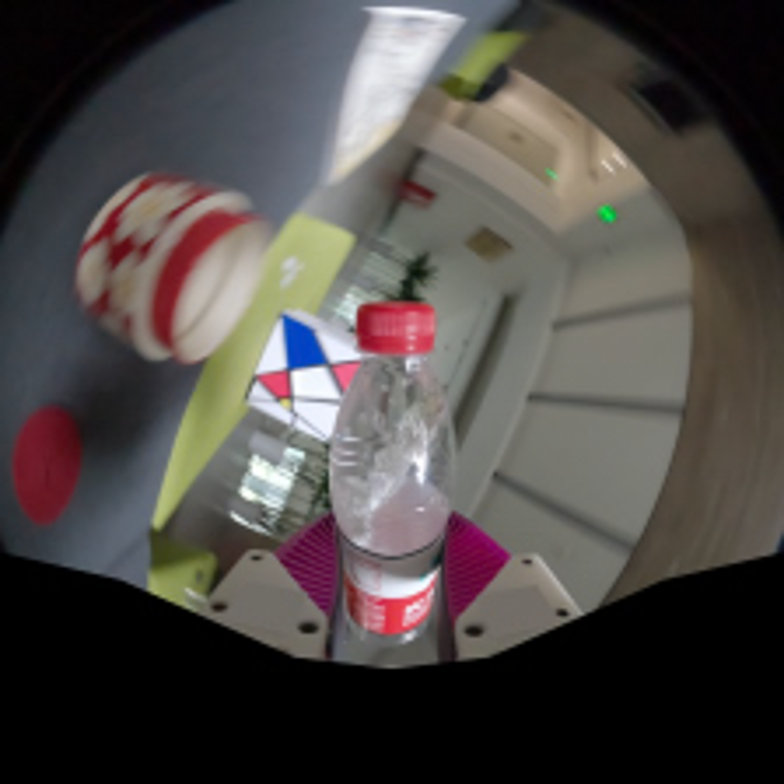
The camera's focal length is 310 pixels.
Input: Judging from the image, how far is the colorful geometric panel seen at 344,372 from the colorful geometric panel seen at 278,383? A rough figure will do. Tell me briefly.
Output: Roughly 14 centimeters.
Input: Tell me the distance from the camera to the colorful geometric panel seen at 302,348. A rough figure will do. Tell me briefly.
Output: 60 centimeters from the camera.
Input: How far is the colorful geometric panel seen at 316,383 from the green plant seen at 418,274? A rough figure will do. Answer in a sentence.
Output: It comes to 566 centimeters.
